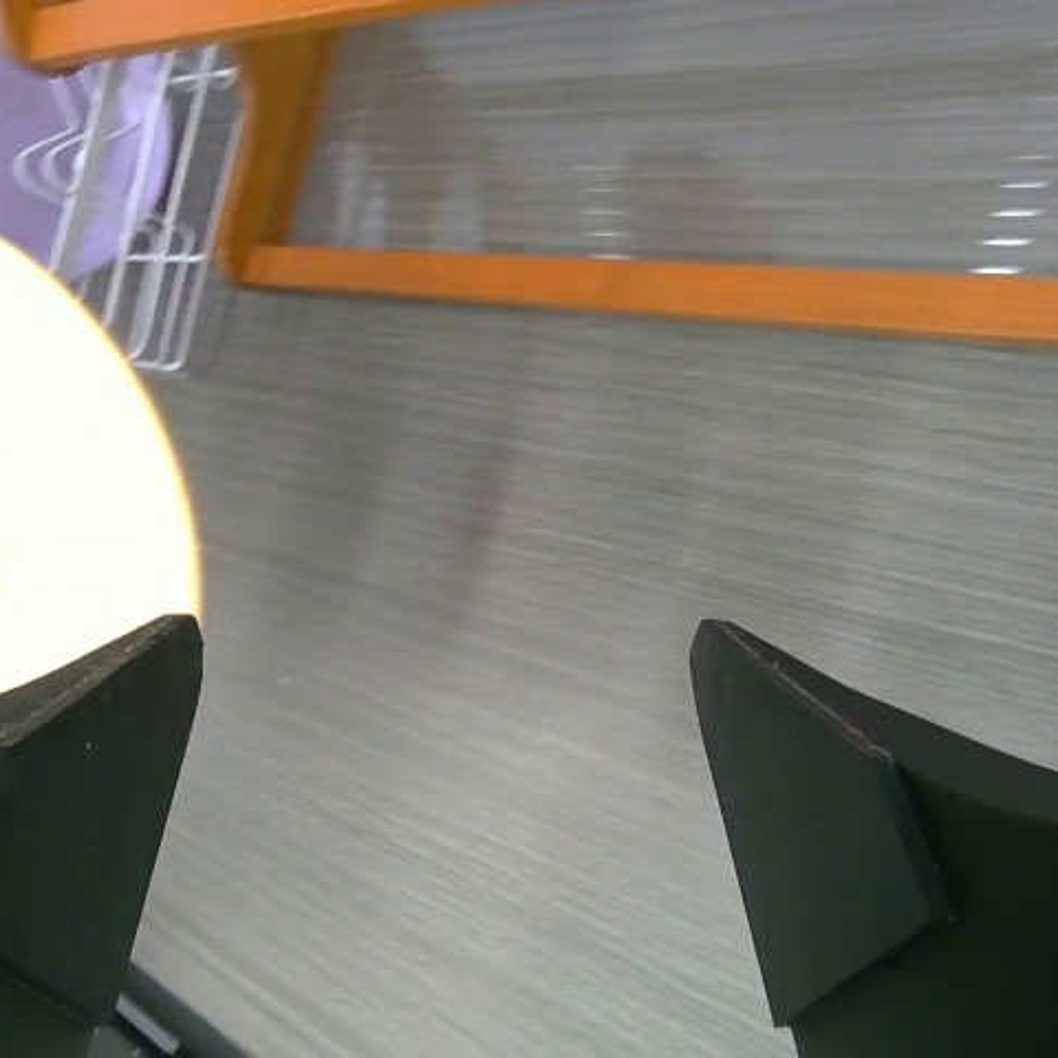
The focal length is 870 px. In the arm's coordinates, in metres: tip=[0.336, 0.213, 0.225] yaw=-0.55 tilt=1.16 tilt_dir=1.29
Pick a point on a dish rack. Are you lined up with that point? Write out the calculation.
Dish rack: pixel (148, 296)
Where the gripper would land if lowered straight down: (732, 676)
Error right in the image ≈ -0.330 m
Error up in the image ≈ 0.230 m
Image right, in the arm's axes = (cos(yaw), sin(yaw)) = (cos(-0.55), sin(-0.55)) = (0.853, -0.523)
Image up, in the arm's axes = (-sin(yaw), cos(yaw)) = (0.523, 0.853)
Move = error right * image right + error up * image up = -0.330 * (0.853, -0.523) + 0.230 * (0.523, 0.853) = (-0.161, 0.369) m
Target = tip + move = (0.336, 0.213) + (-0.161, 0.369) = (0.175, 0.582) m
Distance to move = sqrt((-0.161)^2 + 0.369^2) = 0.403 m
Lined up (within 0.02 m)? 0.403 >= 0.02, so no
